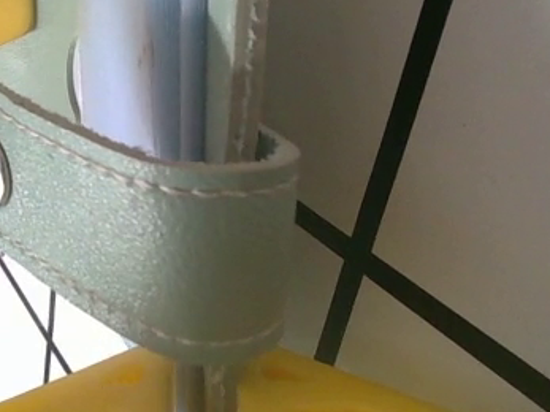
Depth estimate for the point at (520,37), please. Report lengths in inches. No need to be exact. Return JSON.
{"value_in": 3}
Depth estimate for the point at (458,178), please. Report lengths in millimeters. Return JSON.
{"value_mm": 83}
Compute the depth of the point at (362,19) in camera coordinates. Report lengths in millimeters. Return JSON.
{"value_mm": 88}
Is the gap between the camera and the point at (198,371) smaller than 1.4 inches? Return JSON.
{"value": false}
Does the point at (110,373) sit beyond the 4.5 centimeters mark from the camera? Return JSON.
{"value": true}
